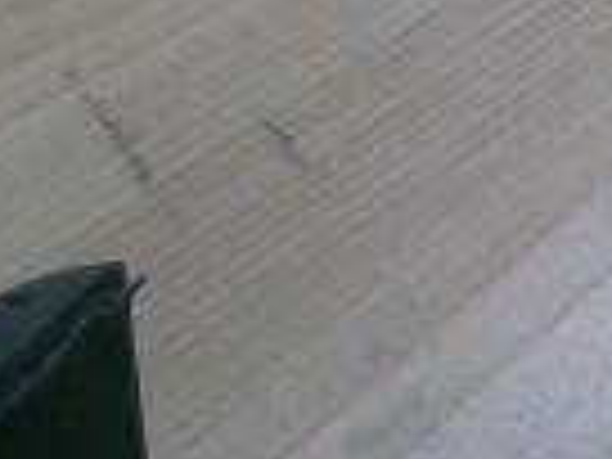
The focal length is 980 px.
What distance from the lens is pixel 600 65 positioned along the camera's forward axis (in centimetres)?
15.8

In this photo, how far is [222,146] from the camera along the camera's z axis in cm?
16.4

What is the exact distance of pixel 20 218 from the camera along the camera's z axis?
0.165m

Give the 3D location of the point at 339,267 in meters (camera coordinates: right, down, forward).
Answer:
(0.006, 0.006, 0.149)

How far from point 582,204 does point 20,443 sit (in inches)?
3.79

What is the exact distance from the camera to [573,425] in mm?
130

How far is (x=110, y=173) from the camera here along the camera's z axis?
0.545 feet

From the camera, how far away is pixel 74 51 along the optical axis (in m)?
0.180

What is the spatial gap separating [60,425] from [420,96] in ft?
0.316

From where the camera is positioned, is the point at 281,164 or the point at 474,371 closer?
the point at 474,371

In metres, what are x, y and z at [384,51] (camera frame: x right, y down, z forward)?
(0.014, -0.030, 0.168)

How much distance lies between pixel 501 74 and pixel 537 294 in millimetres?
41

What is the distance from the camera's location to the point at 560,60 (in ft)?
0.524

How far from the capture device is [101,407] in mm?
88

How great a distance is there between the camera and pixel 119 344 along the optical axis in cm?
9.1

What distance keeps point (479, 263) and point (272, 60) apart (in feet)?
0.174

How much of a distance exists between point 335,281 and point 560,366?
0.036m

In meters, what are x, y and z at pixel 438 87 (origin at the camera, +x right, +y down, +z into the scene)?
(0.023, -0.024, 0.162)

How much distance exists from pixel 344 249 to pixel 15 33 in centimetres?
7.6
